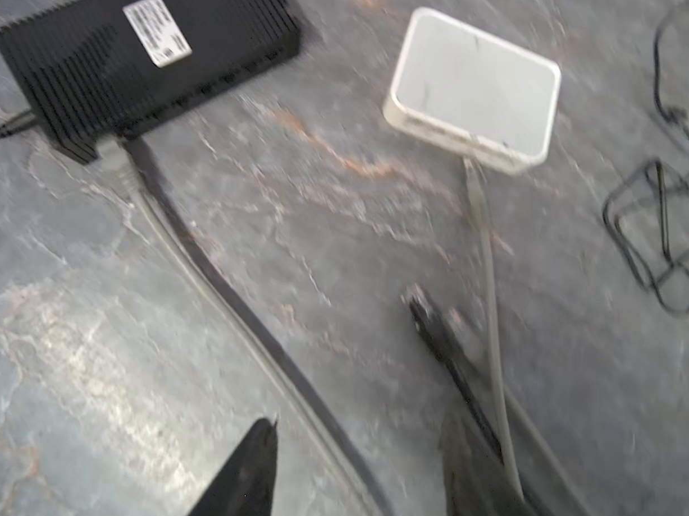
What side-to-side motion aligns the claw with the thin black power lead at column 18, row 123? Reply in plain English.
Around 18.3 cm to the left.
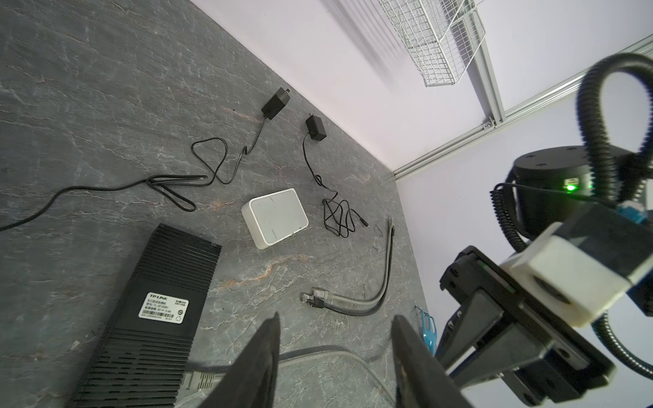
What side-to-side motion aligns the claw with the black plug at column 280, row 99? Reply in plain English.
Around 9.0 cm to the left.
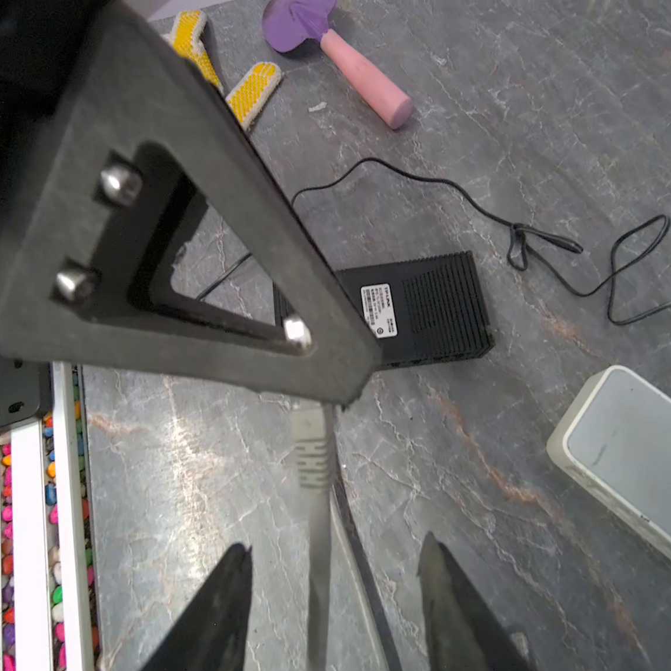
What side-to-side motion aligns the claw with the black power lead at column 518, row 231? Reply in plain English.
Around 14.6 cm to the right.
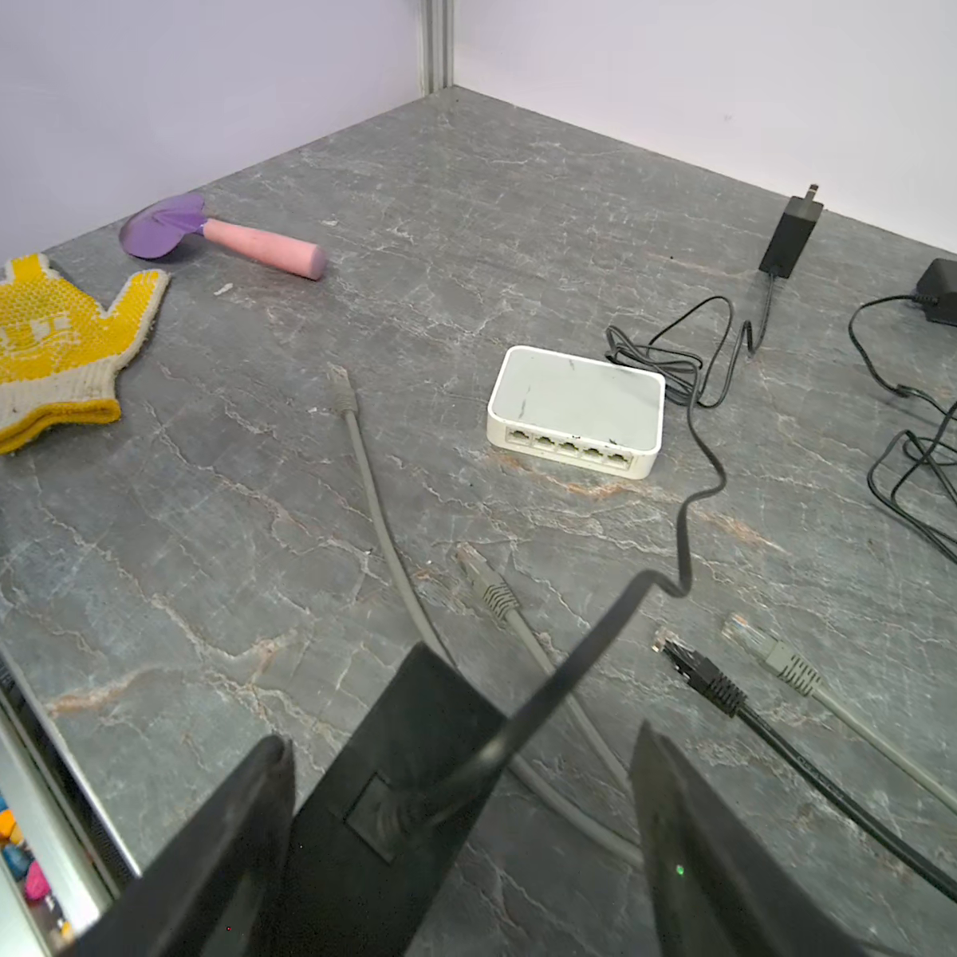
What side-to-side motion aligns the claw with the yellow glove? Reply in plain English.
Around 29.8 cm to the left.
